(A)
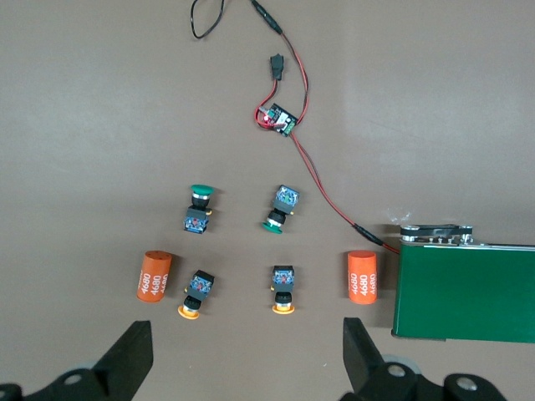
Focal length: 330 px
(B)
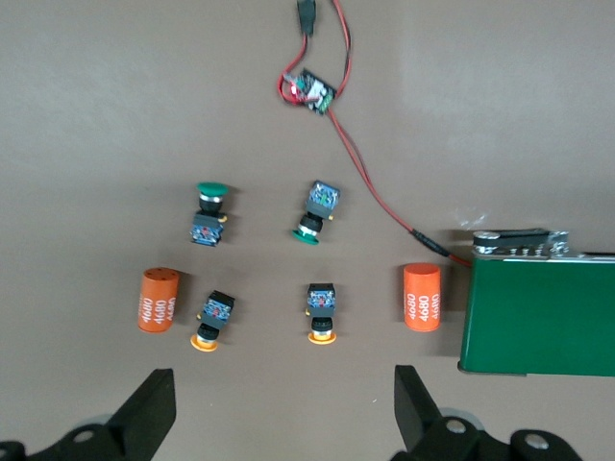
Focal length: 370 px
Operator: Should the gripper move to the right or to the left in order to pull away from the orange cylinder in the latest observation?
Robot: right
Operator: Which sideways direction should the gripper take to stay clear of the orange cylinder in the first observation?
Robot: right
